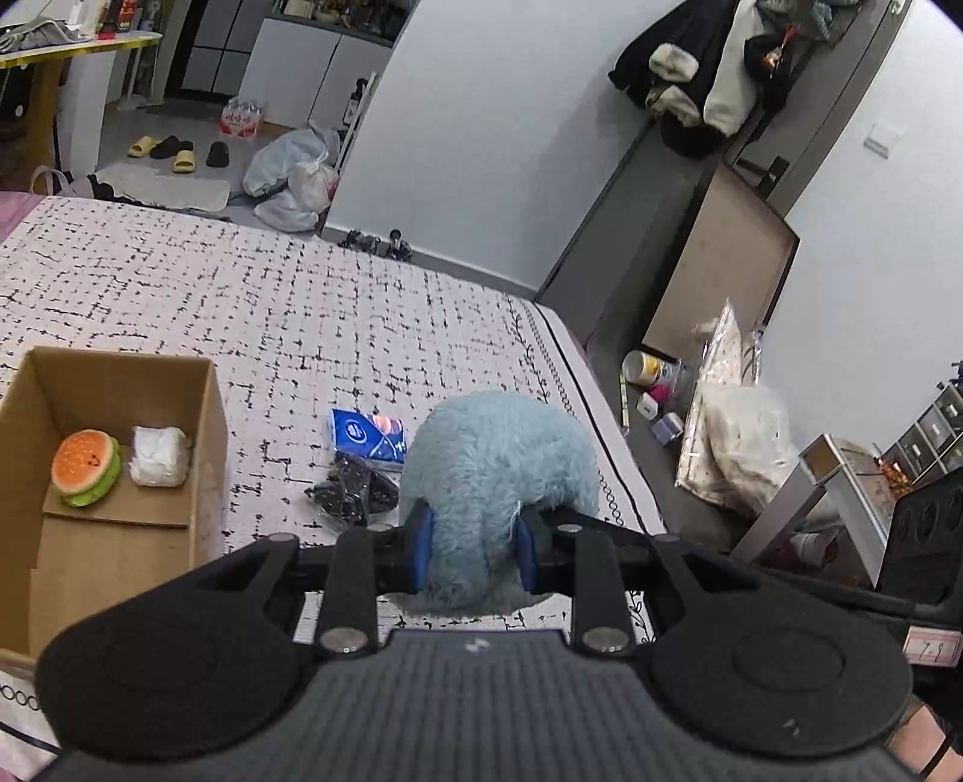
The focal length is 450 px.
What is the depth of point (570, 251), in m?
1.683
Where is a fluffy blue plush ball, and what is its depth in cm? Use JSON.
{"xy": [486, 455], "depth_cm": 13.8}
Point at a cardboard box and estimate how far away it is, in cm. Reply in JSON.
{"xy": [142, 392], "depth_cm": 24.3}
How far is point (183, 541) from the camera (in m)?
0.248
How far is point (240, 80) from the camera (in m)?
2.100
